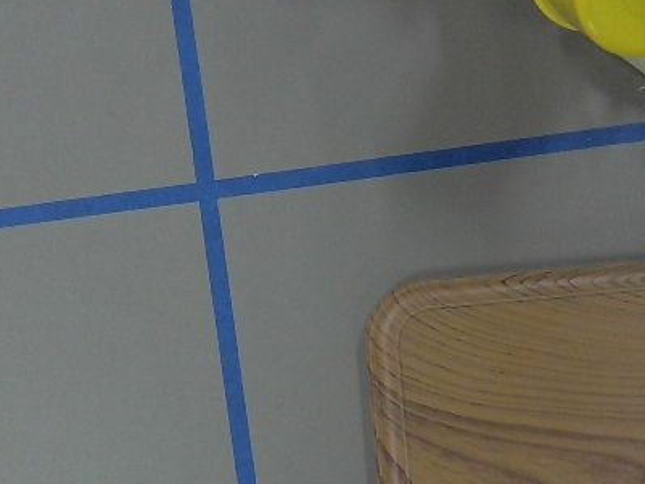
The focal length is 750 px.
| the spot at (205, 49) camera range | 40.7 centimetres |
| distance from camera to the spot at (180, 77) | 40.5 centimetres |
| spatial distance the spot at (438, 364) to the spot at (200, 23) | 22.4 centimetres |
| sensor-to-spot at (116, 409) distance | 39.8 centimetres |
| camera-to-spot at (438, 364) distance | 39.8 centimetres |
